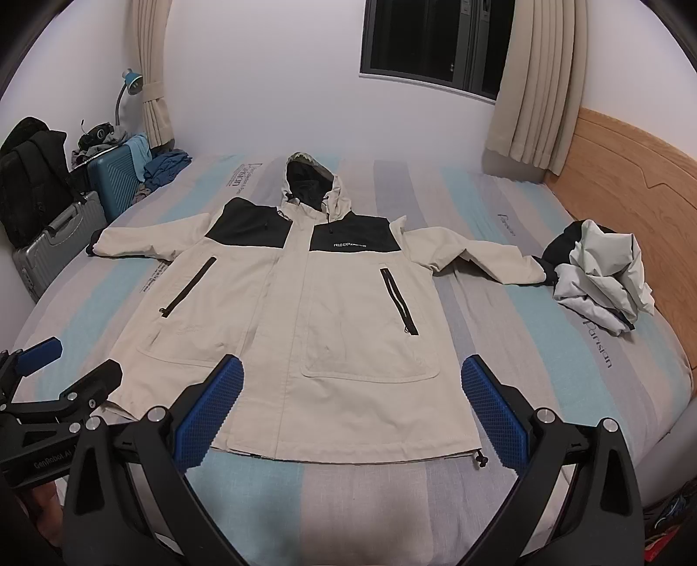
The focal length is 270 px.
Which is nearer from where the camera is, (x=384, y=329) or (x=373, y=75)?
(x=384, y=329)

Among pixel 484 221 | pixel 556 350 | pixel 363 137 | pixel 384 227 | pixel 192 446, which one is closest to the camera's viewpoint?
pixel 192 446

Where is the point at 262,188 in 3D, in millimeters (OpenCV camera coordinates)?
(-334, -344, 884)

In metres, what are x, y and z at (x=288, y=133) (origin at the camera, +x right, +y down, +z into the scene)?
(-0.307, -0.692, 1.069)

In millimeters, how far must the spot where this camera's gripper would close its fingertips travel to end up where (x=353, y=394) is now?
232

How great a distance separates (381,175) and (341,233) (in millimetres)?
479

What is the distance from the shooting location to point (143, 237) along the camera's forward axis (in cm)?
58.6

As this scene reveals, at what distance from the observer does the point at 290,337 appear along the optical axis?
39.4 cm

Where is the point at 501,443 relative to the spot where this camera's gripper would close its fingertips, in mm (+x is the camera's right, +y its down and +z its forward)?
(47, 16, -61)

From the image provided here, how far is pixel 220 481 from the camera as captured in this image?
0.737ft

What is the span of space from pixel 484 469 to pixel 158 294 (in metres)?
0.617

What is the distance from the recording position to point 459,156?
3.727 feet

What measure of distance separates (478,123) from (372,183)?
2.166 feet

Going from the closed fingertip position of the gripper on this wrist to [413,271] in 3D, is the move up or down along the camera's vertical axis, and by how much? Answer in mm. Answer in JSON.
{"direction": "up", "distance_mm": 64}

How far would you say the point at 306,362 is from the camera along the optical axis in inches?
14.28

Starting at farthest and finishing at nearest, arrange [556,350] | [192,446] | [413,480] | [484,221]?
1. [484,221]
2. [556,350]
3. [413,480]
4. [192,446]

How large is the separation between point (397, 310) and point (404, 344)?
76mm

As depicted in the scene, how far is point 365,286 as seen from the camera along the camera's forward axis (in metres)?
0.513

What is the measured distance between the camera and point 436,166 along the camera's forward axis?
1126 mm

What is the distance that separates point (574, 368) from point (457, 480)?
33.5 centimetres

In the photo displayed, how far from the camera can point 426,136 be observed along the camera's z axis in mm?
1085

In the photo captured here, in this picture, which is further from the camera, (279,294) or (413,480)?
(279,294)

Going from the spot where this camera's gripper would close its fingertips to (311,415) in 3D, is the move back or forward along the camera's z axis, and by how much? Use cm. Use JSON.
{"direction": "forward", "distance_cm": 17.9}

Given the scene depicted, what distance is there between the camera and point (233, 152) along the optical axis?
3.620ft

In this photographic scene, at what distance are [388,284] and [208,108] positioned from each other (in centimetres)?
121.3

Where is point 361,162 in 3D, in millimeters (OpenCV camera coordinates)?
(27, -532, 1087)

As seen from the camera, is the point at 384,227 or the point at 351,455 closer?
the point at 351,455
